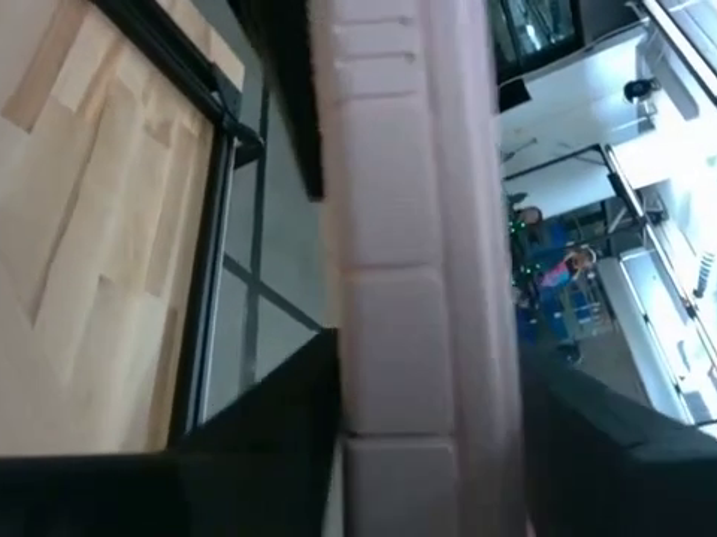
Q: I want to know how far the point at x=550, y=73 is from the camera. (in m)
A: 4.123 m.
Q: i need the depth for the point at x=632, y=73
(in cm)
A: 401.1 cm.
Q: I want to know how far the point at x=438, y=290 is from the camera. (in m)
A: 0.077 m.
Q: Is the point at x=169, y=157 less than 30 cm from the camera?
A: Nope.
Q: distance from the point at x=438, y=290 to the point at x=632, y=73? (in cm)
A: 486.6 cm.
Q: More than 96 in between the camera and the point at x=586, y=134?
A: Yep.
